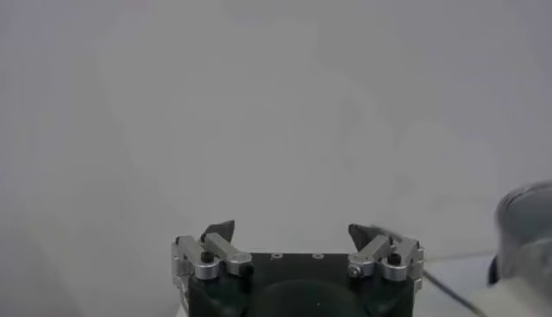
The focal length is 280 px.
Query: From this vantage point, how far off is the spot at pixel (242,27)?
(a) 88.2 centimetres
(b) 40.7 centimetres
Result: b
Query: How far does the spot at pixel (128,40) sit from the spot at pixel (366,112)?
(a) 81.1 centimetres
(b) 36.9 centimetres
Result: b
Query: What is the depth value of the spot at pixel (487,76)?
(a) 83.4 centimetres
(b) 12.0 centimetres
(c) 22.9 centimetres
(d) 43.7 centimetres
Result: d
Query: What's the z-distance of the spot at pixel (330,178) from the camera?
(a) 16.2 centimetres
(b) 47.3 centimetres
(c) 27.7 centimetres
(d) 9.5 centimetres
Result: b
